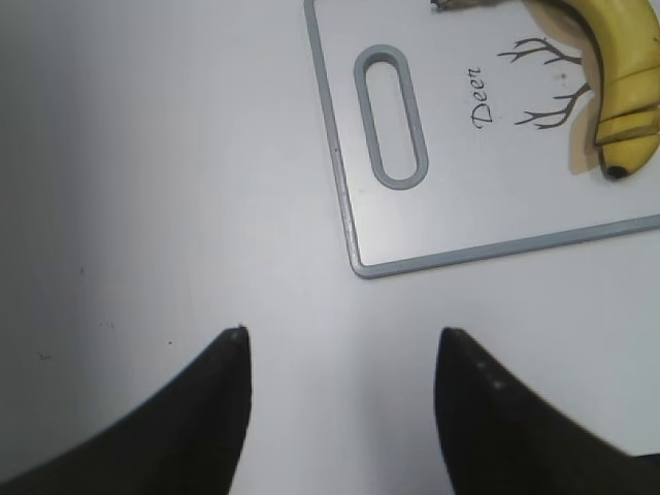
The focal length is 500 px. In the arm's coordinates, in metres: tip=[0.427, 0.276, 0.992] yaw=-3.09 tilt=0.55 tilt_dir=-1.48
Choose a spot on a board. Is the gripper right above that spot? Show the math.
Board: at (433, 226)
Where the gripper would land: (345, 343)
Gap right in the image: about 0.061 m
Gap up in the image: about 0.081 m
Image right, in the arm's axes = (cos(yaw), sin(yaw)) = (cos(-3.09), sin(-3.09)) = (-0.999, -0.052)
Image up, in the arm's axes = (-sin(yaw), cos(yaw)) = (0.052, -0.999)
Move = gap right * image right + gap up * image up = 0.061 * (-0.999, -0.052) + 0.081 * (0.052, -0.999) = (-0.057, -0.084) m
Goal = tip + move = (0.427, 0.276) + (-0.057, -0.084) = (0.370, 0.192) m
Length of the move = sqrt((-0.057)^2 + (-0.084)^2) = 0.102 m
Lined up (within 0.02 m)? 0.102 >= 0.02, so no
